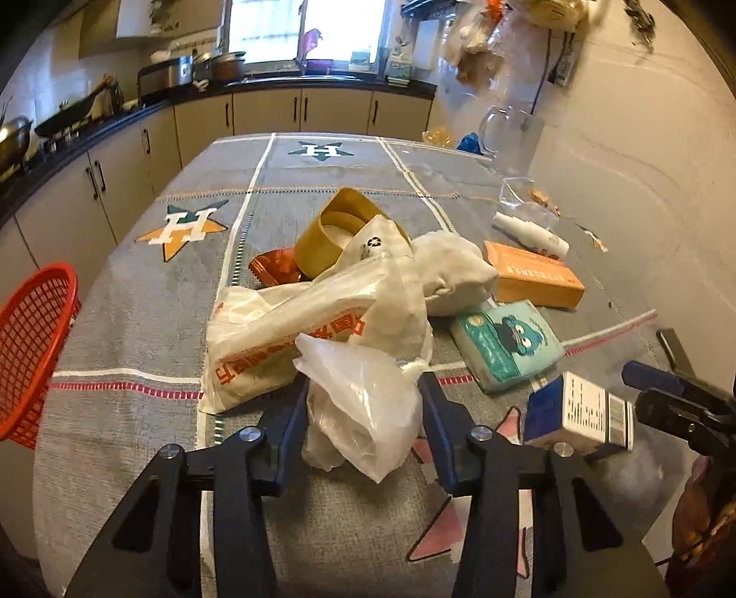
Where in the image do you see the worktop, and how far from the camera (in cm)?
(138,330), 14.4 cm

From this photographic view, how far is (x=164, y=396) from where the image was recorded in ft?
0.401

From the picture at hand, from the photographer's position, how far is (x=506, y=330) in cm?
16.9

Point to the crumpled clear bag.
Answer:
(364, 413)

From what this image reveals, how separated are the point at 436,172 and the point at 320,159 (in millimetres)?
182

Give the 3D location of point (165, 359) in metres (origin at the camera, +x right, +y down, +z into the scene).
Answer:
(-0.121, 0.032, 0.137)

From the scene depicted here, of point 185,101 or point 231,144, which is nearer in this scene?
point 231,144

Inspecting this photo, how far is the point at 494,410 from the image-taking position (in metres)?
0.148

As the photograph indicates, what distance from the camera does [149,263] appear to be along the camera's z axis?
0.613 feet

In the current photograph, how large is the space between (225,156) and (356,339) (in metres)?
0.421

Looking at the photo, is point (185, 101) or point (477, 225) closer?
point (477, 225)

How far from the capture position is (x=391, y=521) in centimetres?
10.2

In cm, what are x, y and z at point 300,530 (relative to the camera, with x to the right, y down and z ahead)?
(-2.9, 10.0, 9.4)

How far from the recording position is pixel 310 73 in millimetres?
1314

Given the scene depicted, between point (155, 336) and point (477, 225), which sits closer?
point (155, 336)

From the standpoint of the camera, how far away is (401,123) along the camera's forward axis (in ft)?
4.286

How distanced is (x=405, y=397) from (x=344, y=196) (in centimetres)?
12.9

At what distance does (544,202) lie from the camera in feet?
1.335

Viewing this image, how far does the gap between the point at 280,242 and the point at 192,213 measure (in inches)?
4.67
